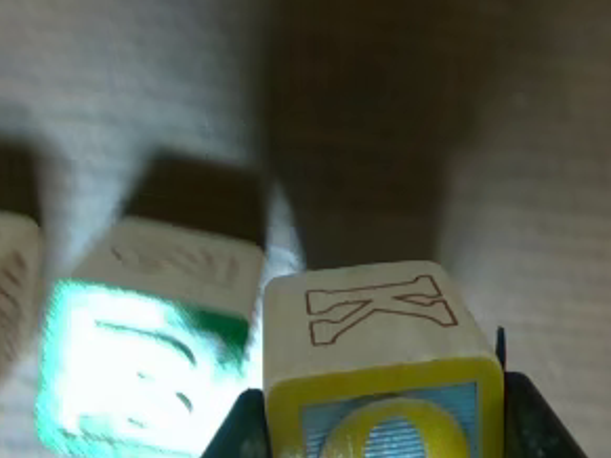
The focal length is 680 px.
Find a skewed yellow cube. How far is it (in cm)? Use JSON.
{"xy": [381, 368], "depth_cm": 8.5}
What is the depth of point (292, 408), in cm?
8.5
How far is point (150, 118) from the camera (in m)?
0.124
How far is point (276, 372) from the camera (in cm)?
8.7
